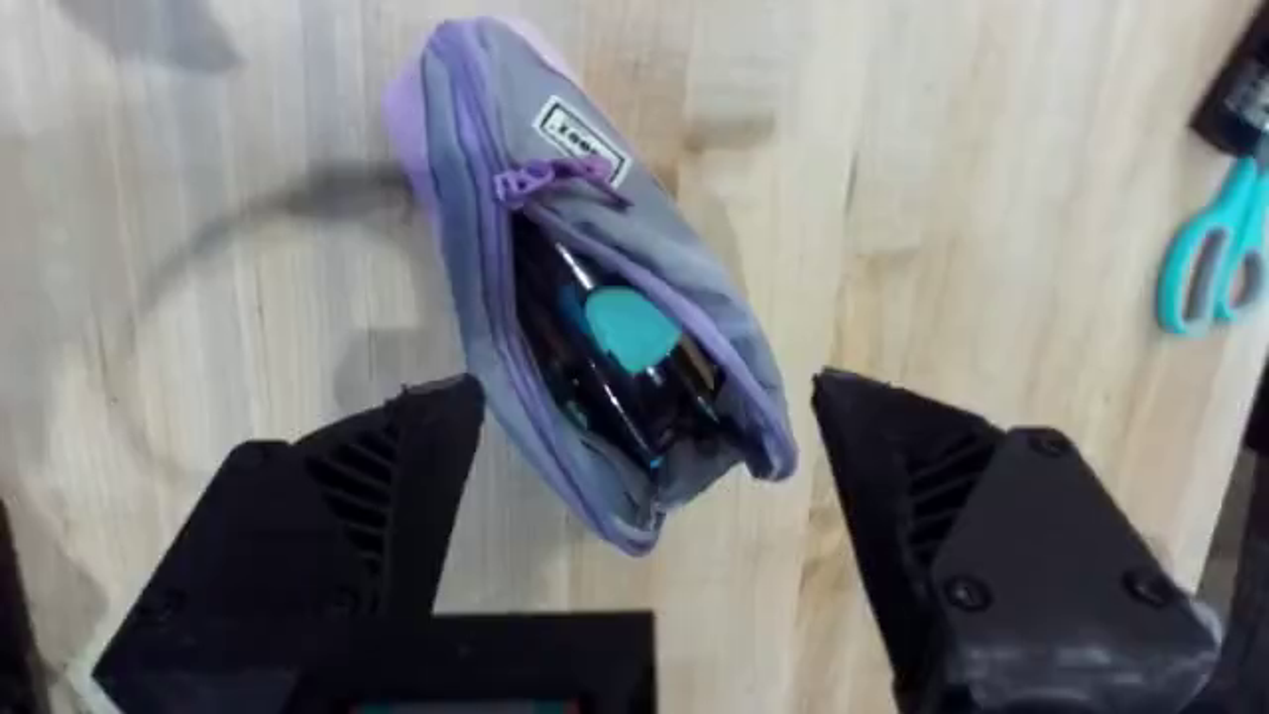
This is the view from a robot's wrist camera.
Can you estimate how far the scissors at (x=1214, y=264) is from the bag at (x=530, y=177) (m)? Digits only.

0.416

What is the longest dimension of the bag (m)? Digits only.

0.216

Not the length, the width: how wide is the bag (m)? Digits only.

0.094

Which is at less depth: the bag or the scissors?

bag

